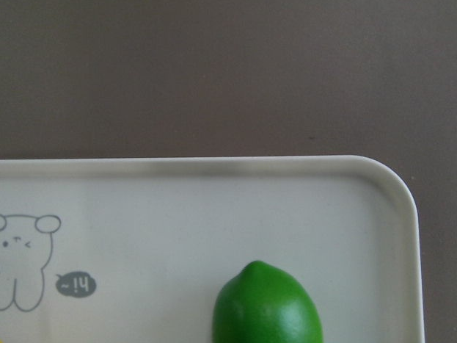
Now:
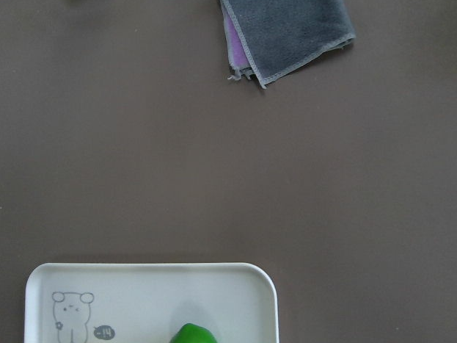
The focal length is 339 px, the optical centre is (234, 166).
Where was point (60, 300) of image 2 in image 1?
[0, 227]
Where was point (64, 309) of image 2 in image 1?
[5, 244]
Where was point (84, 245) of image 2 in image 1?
[50, 136]
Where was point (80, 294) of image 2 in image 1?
[35, 218]
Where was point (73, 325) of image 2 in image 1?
[19, 271]
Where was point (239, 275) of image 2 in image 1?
[337, 182]
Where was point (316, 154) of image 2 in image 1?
out of view
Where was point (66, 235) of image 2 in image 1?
[18, 119]
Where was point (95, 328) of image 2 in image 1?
[60, 277]
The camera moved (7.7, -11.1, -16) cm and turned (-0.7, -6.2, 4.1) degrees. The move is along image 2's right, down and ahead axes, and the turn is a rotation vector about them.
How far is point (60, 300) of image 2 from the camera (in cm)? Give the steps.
Match in image 1: (0, 227)
Lens distortion: small
Corrected for the turn = (0, 227) rotated by (0.7, 6.2, -4.1) degrees = (55, 233)
Disparity in y = 233 - 300 = -67 px
Pixels from centre = 233 - 166 = 67 px
Depth = (focal length * move down - pixels from centre * move ahead) / disparity = (339 * (-11.1) - 67 * (-16)) / (-67) = (-3762.9 - (-1072)) / (-67) = -2690.9 / (-67) = 40.2 cm
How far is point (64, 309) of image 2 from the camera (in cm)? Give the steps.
Match in image 1: (5, 244)
Lens distortion: small
Corrected for the turn = (5, 244) rotated by (0.7, 6.2, -4.1) degrees = (61, 249)
Disparity in y = 249 - 309 = -60 px
Pixels from centre = 249 - 166 = 83 px
Depth = (focal length * move down - pixels from centre * move ahead) / disparity = (339 * (-11.1) - 83 * (-16)) / (-60) = (-3762.9 - (-1328)) / (-60) = -2434.9 / (-60) = 40.6 cm
